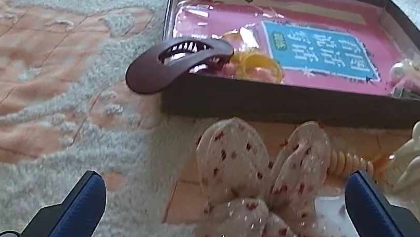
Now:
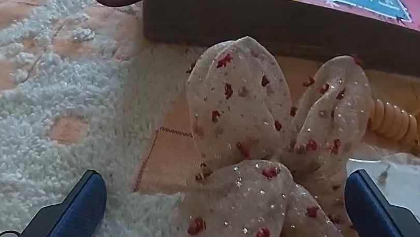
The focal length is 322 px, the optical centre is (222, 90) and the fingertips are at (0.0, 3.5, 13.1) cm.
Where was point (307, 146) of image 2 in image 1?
[281, 189]
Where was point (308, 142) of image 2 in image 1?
[282, 186]
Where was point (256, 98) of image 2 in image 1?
[243, 159]
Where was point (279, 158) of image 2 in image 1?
[262, 197]
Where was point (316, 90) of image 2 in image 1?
[289, 148]
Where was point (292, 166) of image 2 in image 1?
[271, 202]
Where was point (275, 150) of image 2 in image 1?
[259, 192]
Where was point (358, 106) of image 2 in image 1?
[320, 159]
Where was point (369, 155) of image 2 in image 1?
[331, 193]
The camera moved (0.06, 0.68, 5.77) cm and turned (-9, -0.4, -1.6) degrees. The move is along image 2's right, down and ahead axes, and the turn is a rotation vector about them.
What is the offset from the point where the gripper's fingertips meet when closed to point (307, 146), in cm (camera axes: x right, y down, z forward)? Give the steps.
Match in image 1: (281, 189)
Lens distortion: small
Without the rotation = (281, 189) rotated by (9, 0.4, 1.6) degrees = (279, 137)
Shift in x = 279 - 307 = -28 px
Pixels from centre = 279 - 222 = 57 px
Depth = (focal length × move right - pixels from centre × move ahead) / shift = (322 × 0.06 - 57 × 5.77) / (-28) = (19.32 - 328.89) / (-28) = -309.57 / (-28) = 11.1 cm
Right of the camera = (x - centre x) × depth / focal length = (307 - 222) × 11.1 / 322 = 2.9 cm
Down from the camera = (y - centre y) × depth / focal length = (146 - 90) × 11.1 / 322 = 1.9 cm
From the fingertips = (right, down, depth) - fingertips = (2.9, 1.9, 11.1) - (0.0, 3.5, 13.1) = (2.9, -1.6, -2.0) cm
Between the fingers? no
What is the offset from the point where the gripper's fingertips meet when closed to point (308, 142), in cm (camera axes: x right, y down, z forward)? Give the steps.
Match in image 1: (282, 186)
Lens distortion: small
Without the rotation = (282, 186) rotated by (9, 0.4, 1.6) degrees = (280, 135)
Shift in x = 280 - 308 = -28 px
Pixels from centre = 280 - 222 = 58 px
Depth = (focal length × move right - pixels from centre × move ahead) / shift = (322 × 0.06 - 58 × 5.77) / (-28) = (19.32 - 334.66) / (-28) = -315.34 / (-28) = 11.3 cm
Right of the camera = (x - centre x) × depth / focal length = (308 - 222) × 11.3 / 322 = 3.0 cm
Down from the camera = (y - centre y) × depth / focal length = (142 - 90) × 11.3 / 322 = 1.8 cm
From the fingertips = (right, down, depth) - fingertips = (3.0, 1.8, 11.3) - (0.0, 3.5, 13.1) = (3.0, -1.7, -1.8) cm
Between the fingers? no
